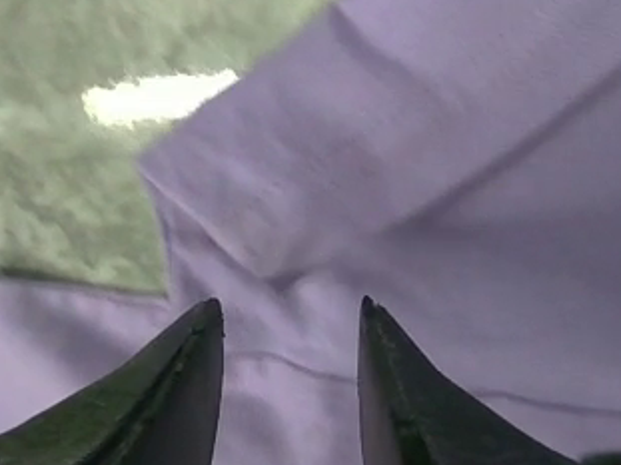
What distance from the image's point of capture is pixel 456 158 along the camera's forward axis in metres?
0.166

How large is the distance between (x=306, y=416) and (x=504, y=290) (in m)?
0.060

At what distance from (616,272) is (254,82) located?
8.8 cm

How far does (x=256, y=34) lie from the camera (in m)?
0.176

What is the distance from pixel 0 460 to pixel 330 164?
111 millimetres

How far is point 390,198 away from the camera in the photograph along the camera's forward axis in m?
0.173

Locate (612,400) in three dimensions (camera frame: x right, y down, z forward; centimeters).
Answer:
(6.5, 3.6, 16.7)

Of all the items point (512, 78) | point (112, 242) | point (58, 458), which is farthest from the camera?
point (112, 242)

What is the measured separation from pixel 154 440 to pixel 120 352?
12.1cm

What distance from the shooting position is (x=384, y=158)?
0.559 ft

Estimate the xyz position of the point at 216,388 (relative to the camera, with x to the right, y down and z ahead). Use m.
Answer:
(-0.017, 0.029, 0.146)

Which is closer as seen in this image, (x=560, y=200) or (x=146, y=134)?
(x=560, y=200)

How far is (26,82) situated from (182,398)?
0.121 meters

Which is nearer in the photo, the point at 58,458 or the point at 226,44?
the point at 58,458

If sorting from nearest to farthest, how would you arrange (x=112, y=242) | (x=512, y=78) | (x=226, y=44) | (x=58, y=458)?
(x=58, y=458) < (x=512, y=78) < (x=226, y=44) < (x=112, y=242)

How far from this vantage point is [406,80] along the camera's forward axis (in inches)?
6.49

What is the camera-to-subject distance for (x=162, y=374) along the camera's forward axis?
106 mm

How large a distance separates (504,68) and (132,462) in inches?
4.36

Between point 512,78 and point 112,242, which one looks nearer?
point 512,78

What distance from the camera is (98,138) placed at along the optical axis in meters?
0.197

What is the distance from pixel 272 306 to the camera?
190 millimetres

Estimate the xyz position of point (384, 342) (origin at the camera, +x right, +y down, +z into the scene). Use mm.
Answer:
(11, 16, 118)

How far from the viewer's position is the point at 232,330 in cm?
19.6
